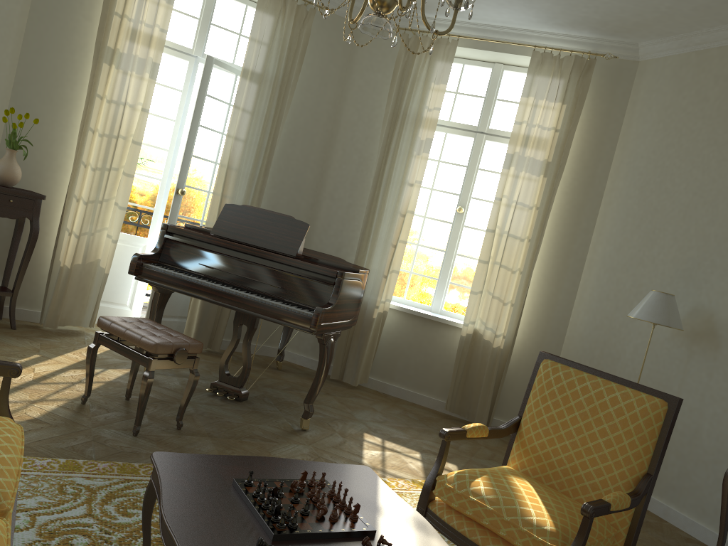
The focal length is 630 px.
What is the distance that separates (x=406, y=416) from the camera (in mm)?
5460

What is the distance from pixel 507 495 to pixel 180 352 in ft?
6.76

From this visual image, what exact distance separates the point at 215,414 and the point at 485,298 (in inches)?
106

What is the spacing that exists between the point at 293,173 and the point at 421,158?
1.31 meters

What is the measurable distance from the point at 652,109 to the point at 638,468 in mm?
3717

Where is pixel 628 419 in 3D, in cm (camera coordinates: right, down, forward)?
(109, 61, 261)

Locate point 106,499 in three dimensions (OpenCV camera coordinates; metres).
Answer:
(-1.14, 1.00, 2.80)

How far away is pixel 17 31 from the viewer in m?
5.10

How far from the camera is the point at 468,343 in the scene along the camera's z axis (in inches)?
227

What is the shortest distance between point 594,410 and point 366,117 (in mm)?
4277

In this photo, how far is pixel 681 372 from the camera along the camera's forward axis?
457 centimetres

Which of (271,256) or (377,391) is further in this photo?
(377,391)

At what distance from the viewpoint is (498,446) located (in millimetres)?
5266

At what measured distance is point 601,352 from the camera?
5.24 m

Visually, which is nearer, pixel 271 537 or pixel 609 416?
pixel 271 537

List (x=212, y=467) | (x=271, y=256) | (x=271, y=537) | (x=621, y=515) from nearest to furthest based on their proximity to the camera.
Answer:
(x=271, y=537), (x=212, y=467), (x=621, y=515), (x=271, y=256)

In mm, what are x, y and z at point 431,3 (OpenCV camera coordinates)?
(609, -2420, 5654)

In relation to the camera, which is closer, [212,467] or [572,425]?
[212,467]

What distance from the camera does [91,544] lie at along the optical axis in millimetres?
2424

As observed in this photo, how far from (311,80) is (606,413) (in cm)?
461

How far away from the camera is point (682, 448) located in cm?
445

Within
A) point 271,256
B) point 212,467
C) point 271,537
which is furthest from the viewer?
point 271,256

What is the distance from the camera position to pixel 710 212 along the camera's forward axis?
462 cm
